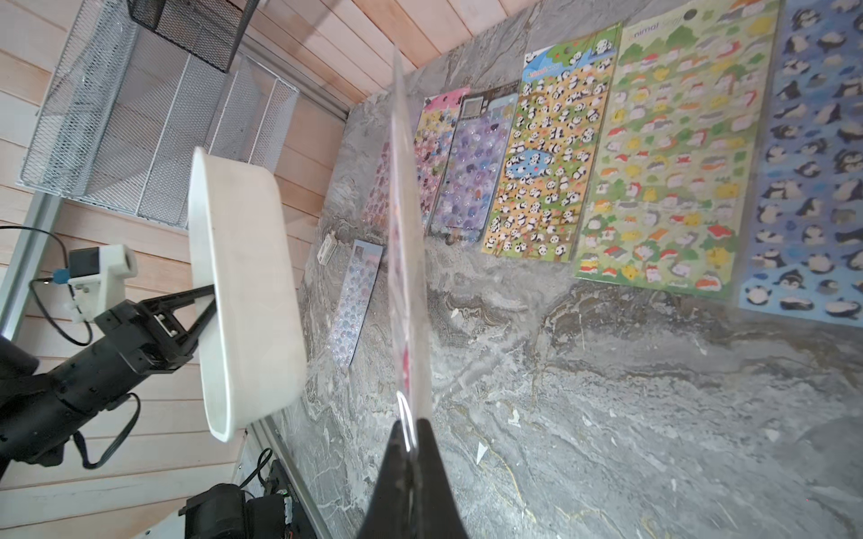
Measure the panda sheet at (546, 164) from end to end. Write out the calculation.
Physical size ≈ 22.4 cm
Edges: (525, 258), (575, 40)
Size in the image = √((575 - 525)² + (258 - 40)²) = 224 px
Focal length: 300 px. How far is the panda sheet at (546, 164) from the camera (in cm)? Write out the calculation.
Distance from the camera = focal length · physical size / size in the image = 300 · 22.4 / 224 = 30.0 cm
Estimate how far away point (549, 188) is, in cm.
30.3
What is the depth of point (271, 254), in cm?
26.0
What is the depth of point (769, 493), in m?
0.166
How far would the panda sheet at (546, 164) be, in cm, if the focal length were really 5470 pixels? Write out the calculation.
Distance from the camera = focal length · physical size / size in the image = 5470 · 22.4 / 224 = 547.0 cm
